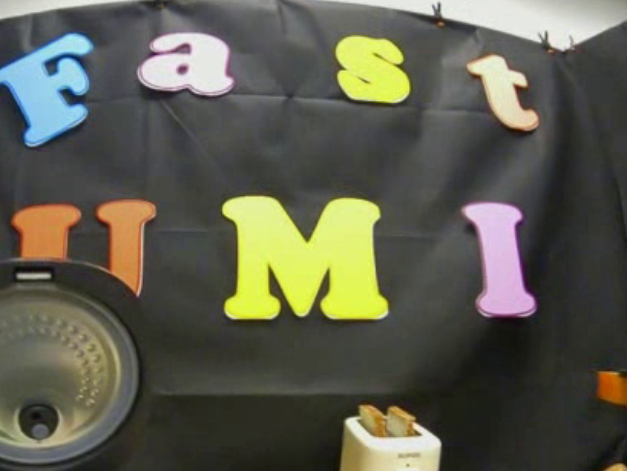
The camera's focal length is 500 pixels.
The camera's distance to the point at column 549, row 290 comes out to 1.037 metres.
Of the two, the point at column 83, row 281 and the point at column 382, row 303, the one nearest the camera is the point at column 83, row 281.
The camera is separated from the point at column 321, row 467 by 0.871 metres.
